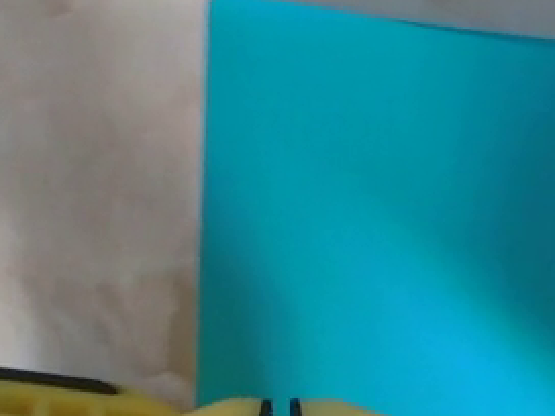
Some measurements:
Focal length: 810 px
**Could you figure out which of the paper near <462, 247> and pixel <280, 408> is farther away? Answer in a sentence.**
Comparing the paper near <462, 247> with pixel <280, 408>, the object at greater depth is pixel <280, 408>.

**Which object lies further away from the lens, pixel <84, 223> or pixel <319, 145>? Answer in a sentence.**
For pixel <84, 223> versus pixel <319, 145>, the deeper object is pixel <84, 223>.

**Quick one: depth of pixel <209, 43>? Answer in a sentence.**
The z-distance from the camera to pixel <209, 43> is 15.1 cm.

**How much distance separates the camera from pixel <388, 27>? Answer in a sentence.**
In this image, the depth of pixel <388, 27> is roughly 12.0 cm.

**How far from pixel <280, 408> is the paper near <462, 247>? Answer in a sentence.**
The direct distance between the paper near <462, 247> and pixel <280, 408> works out to 5.4 cm.

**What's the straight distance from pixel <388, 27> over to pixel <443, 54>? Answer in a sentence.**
Taking depth into account, pixel <388, 27> and pixel <443, 54> are 1.1 cm apart.

